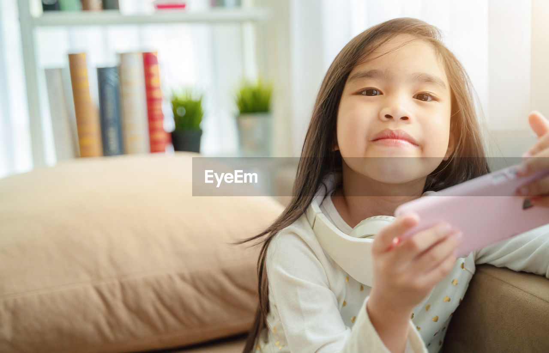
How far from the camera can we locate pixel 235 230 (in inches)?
35.2

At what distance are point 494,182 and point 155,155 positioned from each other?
1.15 m

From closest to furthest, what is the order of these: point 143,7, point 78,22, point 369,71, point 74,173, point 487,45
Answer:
point 369,71
point 487,45
point 74,173
point 78,22
point 143,7

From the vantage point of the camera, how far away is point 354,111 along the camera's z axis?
587mm

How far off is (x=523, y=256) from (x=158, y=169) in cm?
83

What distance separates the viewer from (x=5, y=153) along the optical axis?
7.01 ft

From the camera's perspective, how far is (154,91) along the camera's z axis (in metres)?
1.79

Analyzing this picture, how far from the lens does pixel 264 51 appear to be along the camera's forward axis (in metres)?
2.05

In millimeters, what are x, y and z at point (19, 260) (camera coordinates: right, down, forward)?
(-419, 138, 787)

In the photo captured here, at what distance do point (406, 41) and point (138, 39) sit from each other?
1.66 meters

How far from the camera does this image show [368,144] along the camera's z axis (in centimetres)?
57

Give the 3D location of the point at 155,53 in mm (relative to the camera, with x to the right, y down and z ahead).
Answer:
(-447, -464, 1805)

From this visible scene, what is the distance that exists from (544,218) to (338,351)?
9.7 inches

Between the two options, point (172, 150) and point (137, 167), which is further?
point (172, 150)

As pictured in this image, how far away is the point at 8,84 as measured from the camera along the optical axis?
2072 mm

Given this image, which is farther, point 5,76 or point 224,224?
point 5,76

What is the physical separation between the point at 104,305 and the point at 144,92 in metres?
1.16

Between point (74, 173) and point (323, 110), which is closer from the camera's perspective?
point (323, 110)

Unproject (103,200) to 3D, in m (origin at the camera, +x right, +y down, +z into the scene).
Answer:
(-0.33, 0.05, 0.92)

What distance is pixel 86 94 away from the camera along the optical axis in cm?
176

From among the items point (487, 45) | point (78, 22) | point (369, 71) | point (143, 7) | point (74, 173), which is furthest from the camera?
point (143, 7)

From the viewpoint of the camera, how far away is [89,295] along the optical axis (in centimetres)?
78

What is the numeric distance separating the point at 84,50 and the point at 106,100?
1.22ft
